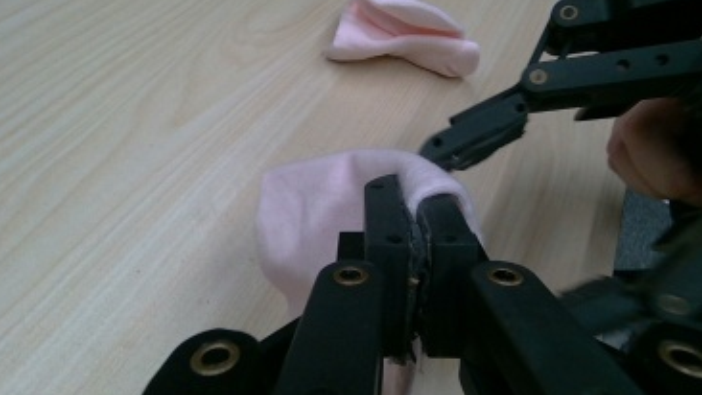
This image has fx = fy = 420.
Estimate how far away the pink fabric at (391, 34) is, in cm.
26.2
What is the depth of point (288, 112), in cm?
24.1
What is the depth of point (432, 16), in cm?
23.5
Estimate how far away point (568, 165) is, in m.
0.26
